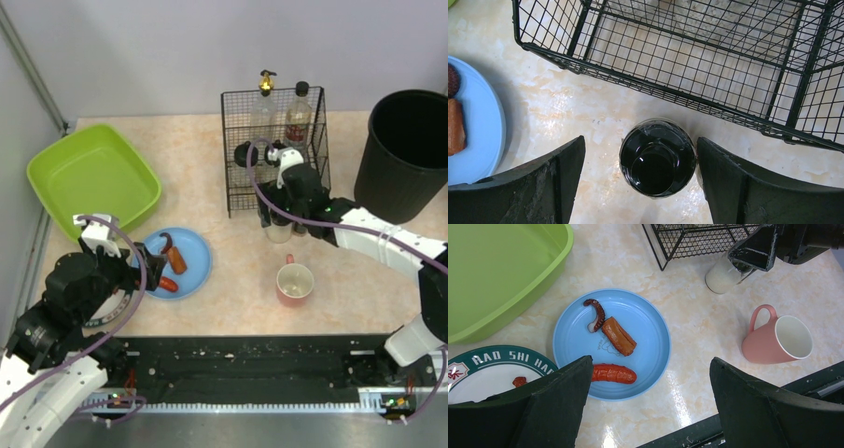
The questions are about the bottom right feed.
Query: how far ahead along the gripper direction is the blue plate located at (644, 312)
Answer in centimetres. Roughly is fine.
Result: 20
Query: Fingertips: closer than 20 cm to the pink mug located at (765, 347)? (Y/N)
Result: N.
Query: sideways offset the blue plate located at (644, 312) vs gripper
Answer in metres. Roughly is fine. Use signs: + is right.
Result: -0.01
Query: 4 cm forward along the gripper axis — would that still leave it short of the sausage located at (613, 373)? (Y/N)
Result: Y.
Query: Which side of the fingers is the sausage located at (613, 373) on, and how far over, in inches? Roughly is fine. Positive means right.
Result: -2
